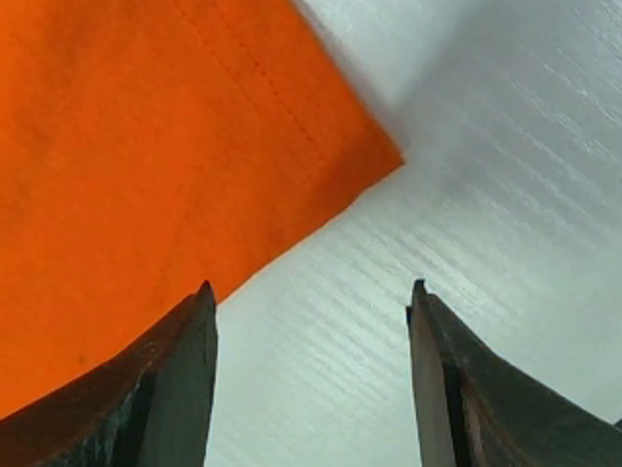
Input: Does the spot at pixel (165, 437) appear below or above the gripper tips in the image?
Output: below
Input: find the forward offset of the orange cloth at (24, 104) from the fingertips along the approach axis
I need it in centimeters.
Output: 6.0 centimeters
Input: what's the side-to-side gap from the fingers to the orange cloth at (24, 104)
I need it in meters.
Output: 0.071 meters left
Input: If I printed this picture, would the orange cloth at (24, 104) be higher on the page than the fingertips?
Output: yes
